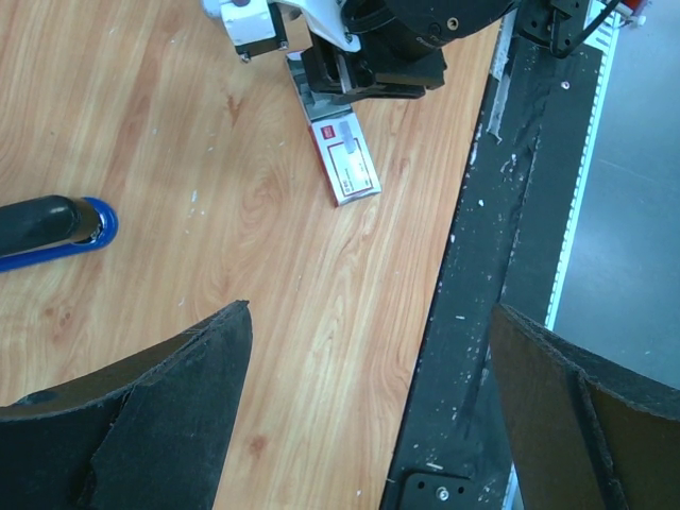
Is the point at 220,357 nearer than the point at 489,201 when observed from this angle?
Yes

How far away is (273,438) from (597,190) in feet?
1.261

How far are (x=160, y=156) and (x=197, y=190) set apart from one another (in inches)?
1.36

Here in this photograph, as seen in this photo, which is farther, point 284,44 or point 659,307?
point 659,307

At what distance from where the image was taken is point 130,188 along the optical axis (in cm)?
34.2

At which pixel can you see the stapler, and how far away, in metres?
(15,233), 0.273 metres

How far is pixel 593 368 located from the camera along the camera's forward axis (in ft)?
0.294

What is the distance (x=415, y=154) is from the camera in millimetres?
399

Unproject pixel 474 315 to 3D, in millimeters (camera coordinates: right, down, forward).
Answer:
(122, 55, 410)

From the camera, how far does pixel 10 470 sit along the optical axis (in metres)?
0.055

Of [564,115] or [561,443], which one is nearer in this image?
[561,443]

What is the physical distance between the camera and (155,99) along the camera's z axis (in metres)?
0.347

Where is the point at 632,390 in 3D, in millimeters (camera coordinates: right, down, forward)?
(52, 24, 77)

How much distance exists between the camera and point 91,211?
298 mm

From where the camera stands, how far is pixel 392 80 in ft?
0.845

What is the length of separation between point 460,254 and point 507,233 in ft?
0.172

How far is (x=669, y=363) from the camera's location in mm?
466

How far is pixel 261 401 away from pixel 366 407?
0.087m
